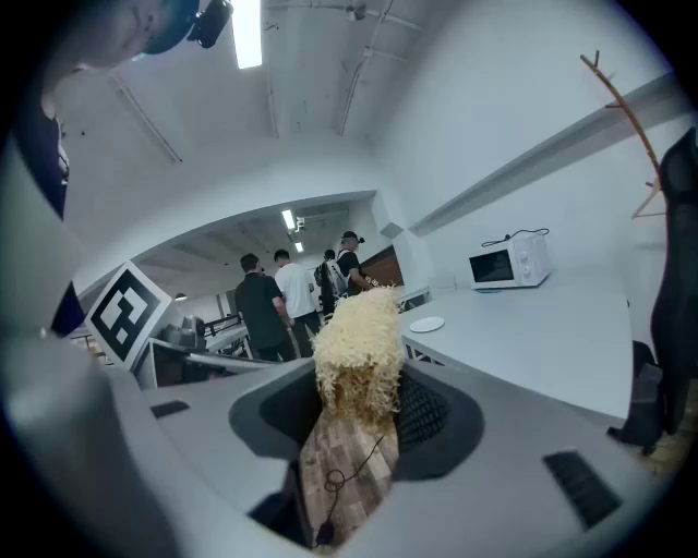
Is the separation between the spot at <407, 209> and the camera under 0.7 m? True or false?

false

Estimate depth: the spot at <470, 246>.

1.31 m

Report the depth value at the spot at <265, 239>.

4.96 m

